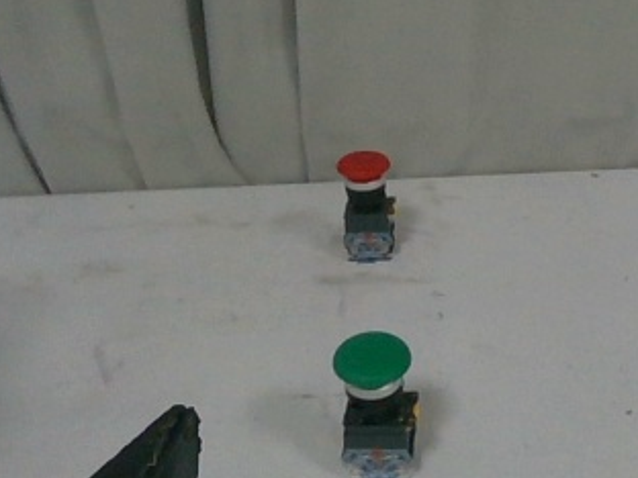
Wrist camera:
<question>The surface at column 442, row 21 and the surface at column 434, row 201: distance?</question>
<answer>14.8 centimeters</answer>
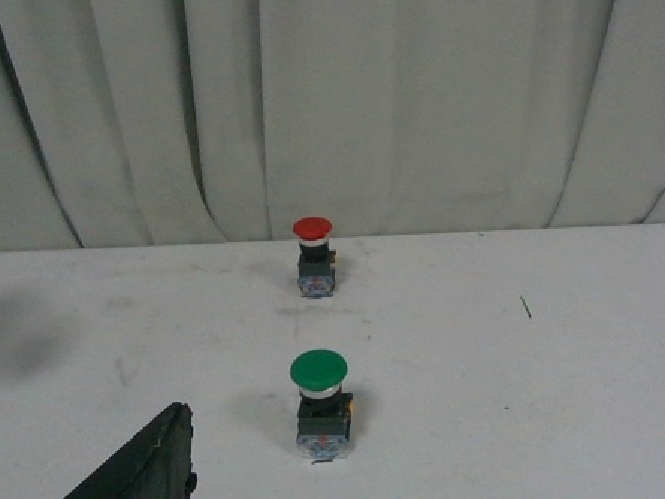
<question>The surface at column 628, row 54 and the surface at column 130, row 9: distance?</question>
<answer>47.6 centimeters</answer>
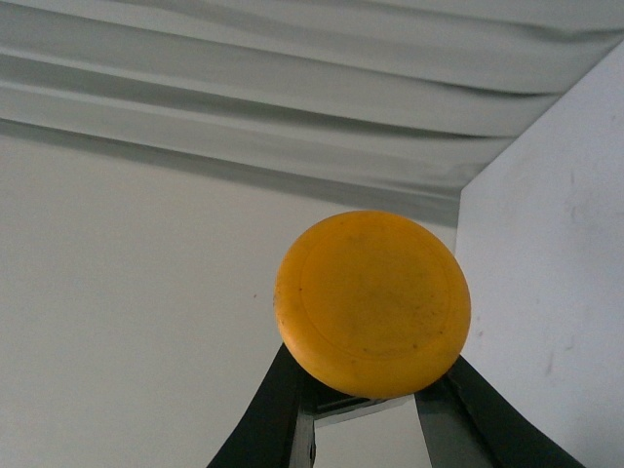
<question>The surface at column 381, row 243 and the surface at column 28, row 23: distance?</question>
<answer>64.2 centimeters</answer>
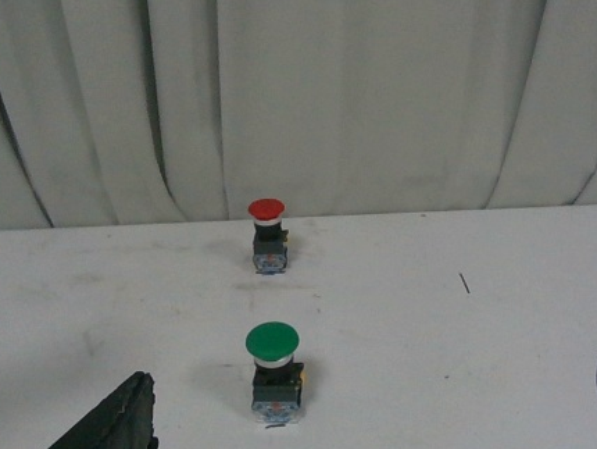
<question>The surface at column 249, row 287 and the surface at column 268, row 331: distance?</question>
<answer>19.1 centimeters</answer>
